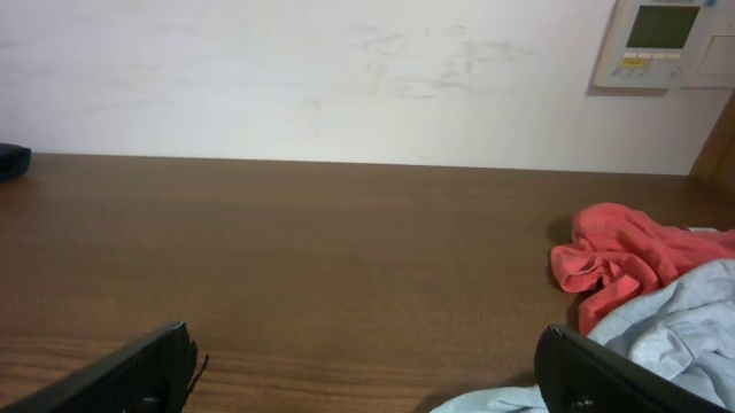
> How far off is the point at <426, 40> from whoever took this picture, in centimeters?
approx. 52.4 centimeters
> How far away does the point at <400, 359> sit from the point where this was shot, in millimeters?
approx. 289 millimeters
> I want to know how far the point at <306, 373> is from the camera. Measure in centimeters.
approx. 27.7 centimeters
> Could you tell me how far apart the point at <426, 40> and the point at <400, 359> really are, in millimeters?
approx. 428 millimeters
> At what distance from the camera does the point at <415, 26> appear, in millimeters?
approx. 515 millimeters
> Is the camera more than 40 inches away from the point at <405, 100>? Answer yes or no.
no
